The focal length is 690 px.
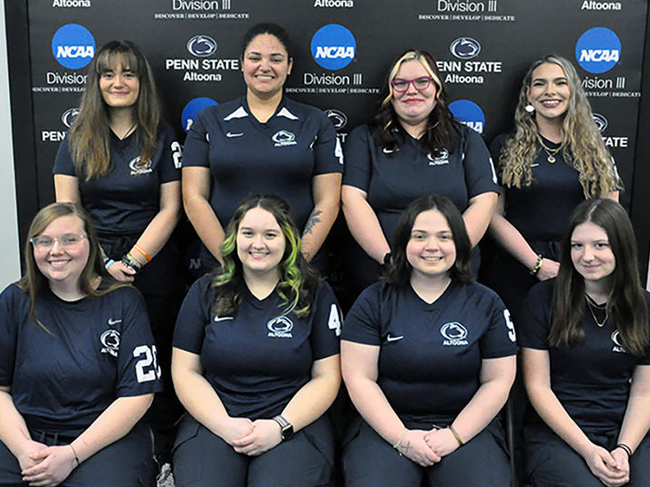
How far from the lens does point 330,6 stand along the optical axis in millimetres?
3011

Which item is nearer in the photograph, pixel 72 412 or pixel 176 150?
pixel 72 412

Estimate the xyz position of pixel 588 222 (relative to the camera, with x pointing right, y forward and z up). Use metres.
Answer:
(0.80, 2.10, 0.06)

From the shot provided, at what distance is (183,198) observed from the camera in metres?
2.73

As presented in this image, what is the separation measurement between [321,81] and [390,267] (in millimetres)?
1241

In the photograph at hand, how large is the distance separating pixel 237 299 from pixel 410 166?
0.92 metres

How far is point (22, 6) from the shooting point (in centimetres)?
302

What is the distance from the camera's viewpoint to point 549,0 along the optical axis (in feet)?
9.88

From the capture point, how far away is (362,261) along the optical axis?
2799 millimetres

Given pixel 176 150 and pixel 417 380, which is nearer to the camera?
pixel 417 380

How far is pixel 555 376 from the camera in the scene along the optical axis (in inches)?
85.4

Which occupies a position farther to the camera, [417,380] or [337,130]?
[337,130]

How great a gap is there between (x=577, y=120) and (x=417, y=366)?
135cm

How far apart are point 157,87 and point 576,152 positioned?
1.80m

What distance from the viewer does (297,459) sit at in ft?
6.49

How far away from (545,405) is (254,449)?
0.89 meters

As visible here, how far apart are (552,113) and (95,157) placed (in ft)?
5.99

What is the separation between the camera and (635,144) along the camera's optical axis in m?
3.11

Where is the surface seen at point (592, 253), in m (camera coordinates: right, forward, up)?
(0.81, 2.08, -0.03)

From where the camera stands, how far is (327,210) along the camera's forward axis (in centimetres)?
267

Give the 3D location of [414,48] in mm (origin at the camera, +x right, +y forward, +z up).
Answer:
(396, 3044, 867)
